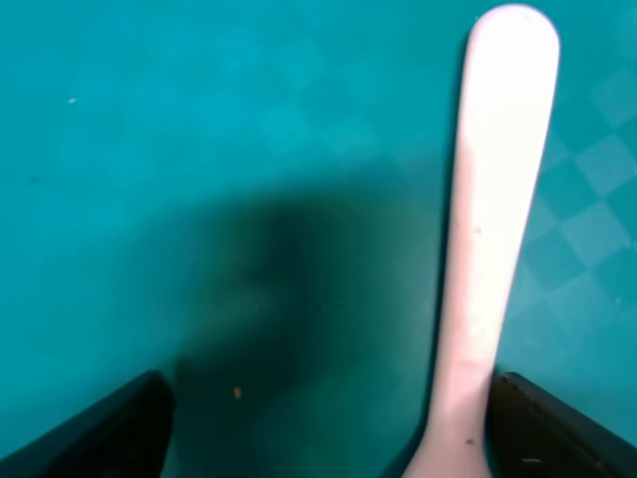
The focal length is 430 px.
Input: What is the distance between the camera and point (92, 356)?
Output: 4.2 inches.
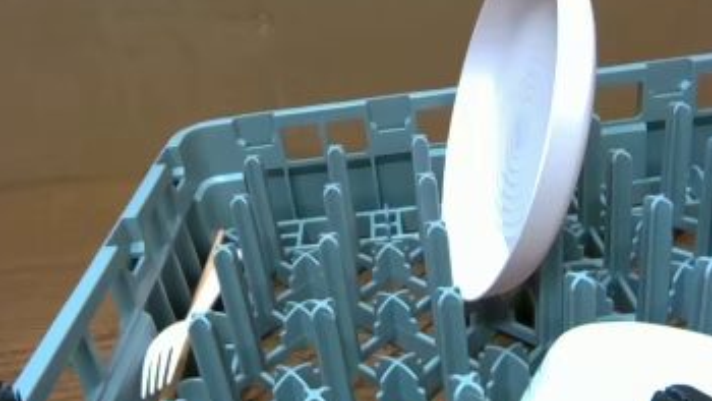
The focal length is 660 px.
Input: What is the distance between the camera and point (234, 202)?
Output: 14.4 inches.
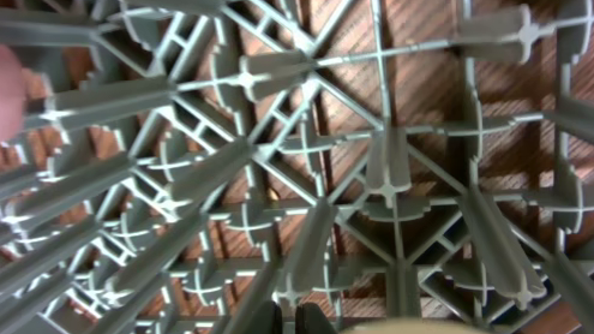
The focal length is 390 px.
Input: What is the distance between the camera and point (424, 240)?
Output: 7.9 inches.
